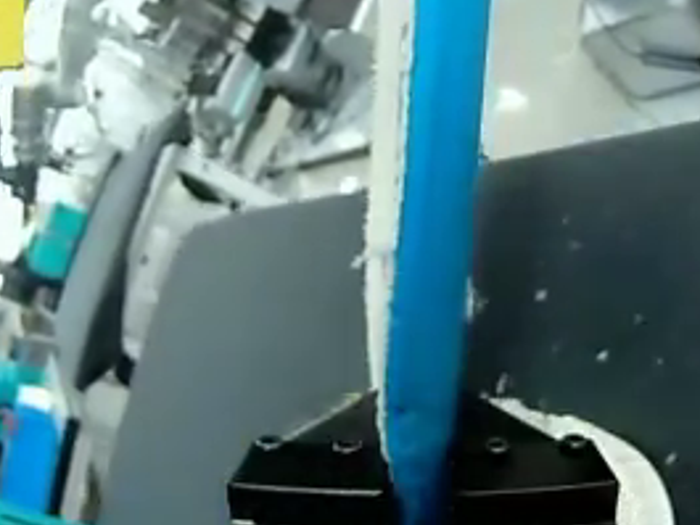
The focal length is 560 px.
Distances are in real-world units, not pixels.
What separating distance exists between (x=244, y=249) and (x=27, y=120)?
1095 millimetres

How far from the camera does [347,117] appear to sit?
202.0 cm

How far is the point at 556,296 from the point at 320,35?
199.7 cm

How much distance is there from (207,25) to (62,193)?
1959 millimetres

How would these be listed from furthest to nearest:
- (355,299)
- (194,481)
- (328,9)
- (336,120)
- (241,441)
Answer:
1. (336,120)
2. (328,9)
3. (194,481)
4. (241,441)
5. (355,299)

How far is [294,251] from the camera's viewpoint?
0.400m

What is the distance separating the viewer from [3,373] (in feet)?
5.411

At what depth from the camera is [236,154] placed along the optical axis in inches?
124.59

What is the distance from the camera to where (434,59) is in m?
0.064

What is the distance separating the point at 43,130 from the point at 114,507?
3.624ft

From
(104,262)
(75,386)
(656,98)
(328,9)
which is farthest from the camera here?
(328,9)

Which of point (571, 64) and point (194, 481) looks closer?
point (194, 481)

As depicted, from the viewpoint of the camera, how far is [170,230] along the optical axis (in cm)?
130.6

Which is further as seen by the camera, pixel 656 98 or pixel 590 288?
pixel 656 98

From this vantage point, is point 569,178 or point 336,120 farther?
point 336,120

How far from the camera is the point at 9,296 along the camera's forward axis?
13.287ft

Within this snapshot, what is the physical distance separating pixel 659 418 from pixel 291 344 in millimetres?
240

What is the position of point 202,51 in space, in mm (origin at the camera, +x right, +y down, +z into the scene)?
(-1173, -1579, 3974)

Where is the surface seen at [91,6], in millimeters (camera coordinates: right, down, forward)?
(-691, -628, 1223)

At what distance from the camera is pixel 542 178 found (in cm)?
22.7

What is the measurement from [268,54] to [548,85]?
136.3cm

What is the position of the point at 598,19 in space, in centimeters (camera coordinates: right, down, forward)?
(41.7, -40.8, 81.6)

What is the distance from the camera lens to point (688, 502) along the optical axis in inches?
5.10
